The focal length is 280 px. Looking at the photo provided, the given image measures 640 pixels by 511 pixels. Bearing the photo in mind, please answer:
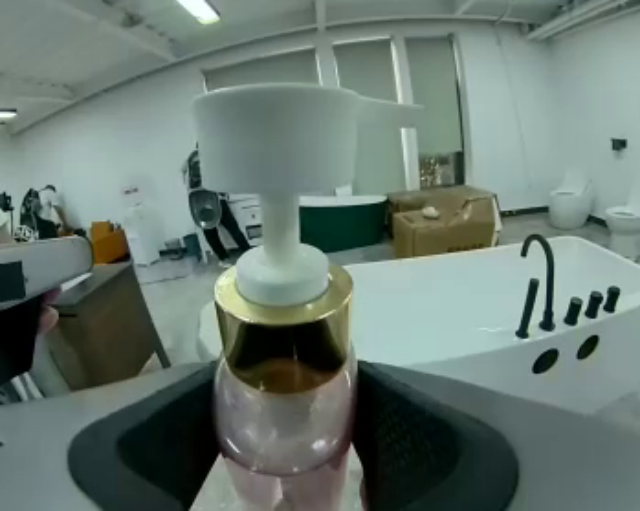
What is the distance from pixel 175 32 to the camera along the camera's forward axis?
2.153 m

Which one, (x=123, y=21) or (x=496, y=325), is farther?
(x=123, y=21)

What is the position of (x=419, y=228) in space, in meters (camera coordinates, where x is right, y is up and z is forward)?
(0.790, 0.211, 2.151)

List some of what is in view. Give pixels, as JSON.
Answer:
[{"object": "pink bottle", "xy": [283, 336]}]

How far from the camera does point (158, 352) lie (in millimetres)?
1420

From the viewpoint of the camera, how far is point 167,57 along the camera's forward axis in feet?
7.788

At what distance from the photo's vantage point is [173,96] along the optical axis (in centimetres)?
289.0

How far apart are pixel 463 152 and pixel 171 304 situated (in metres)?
3.763

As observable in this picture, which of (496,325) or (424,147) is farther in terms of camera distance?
(424,147)

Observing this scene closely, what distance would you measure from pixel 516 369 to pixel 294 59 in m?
3.588

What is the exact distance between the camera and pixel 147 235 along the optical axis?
3.268 m

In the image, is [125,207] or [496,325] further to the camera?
[125,207]

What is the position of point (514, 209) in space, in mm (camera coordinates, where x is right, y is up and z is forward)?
(2653, 575, 3363)

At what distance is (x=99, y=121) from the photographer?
2.908 metres

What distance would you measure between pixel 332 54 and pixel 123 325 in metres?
3.404

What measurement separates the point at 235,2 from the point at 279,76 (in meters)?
1.079

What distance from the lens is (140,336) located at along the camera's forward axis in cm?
127.4

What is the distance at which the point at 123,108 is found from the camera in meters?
2.880
